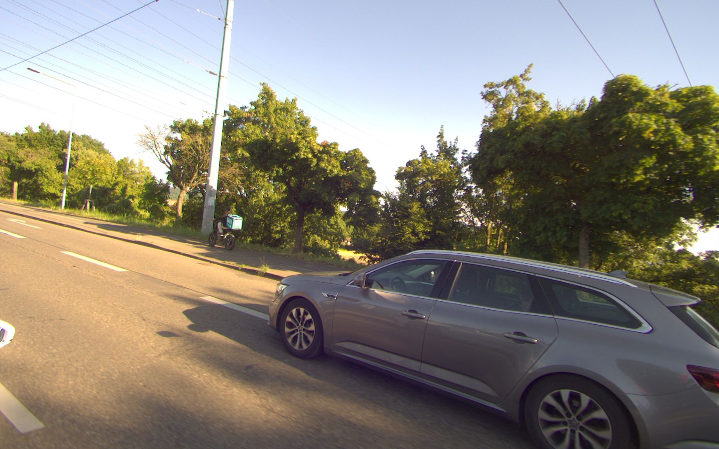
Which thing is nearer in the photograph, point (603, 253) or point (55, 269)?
point (55, 269)

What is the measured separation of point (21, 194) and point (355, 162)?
3979cm

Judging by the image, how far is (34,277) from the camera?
6.42 metres

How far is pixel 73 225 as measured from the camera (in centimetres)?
1691

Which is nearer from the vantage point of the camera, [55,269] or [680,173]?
[55,269]

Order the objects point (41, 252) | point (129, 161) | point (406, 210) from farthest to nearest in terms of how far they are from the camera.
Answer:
1. point (129, 161)
2. point (406, 210)
3. point (41, 252)

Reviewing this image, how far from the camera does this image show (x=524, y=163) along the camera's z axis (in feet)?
29.5

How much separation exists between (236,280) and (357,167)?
6.17 metres

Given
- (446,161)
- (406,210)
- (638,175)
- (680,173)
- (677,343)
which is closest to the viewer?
(677,343)

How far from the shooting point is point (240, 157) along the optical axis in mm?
13588

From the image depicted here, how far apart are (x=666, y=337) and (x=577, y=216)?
7523 mm

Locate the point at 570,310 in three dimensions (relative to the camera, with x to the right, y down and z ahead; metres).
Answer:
(1.83, 0.64, 3.23)

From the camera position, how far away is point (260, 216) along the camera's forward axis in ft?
67.0

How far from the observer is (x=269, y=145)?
1451 centimetres

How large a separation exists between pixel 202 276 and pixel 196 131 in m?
16.9

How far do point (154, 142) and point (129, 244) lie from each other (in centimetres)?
626

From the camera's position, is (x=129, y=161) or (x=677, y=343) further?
(x=129, y=161)

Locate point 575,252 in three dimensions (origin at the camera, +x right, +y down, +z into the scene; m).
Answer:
(5.90, 0.46, 10.19)

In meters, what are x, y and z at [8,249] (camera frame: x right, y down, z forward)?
(-8.58, 0.34, 9.00)

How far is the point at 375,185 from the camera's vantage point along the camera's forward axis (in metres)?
14.0

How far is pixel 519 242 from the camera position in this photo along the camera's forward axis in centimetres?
1061

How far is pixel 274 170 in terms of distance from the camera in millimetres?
13860

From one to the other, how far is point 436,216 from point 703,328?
16.7 metres
